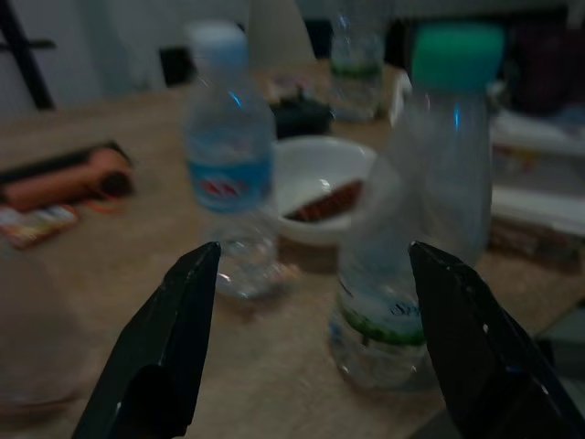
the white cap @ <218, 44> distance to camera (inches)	7.5
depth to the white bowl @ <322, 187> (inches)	16.4
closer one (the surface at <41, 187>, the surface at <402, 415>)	surface at <402, 415>
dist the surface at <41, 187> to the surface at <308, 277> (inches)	11.7
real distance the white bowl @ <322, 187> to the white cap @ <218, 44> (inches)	9.6
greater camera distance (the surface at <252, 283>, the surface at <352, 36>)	surface at <352, 36>
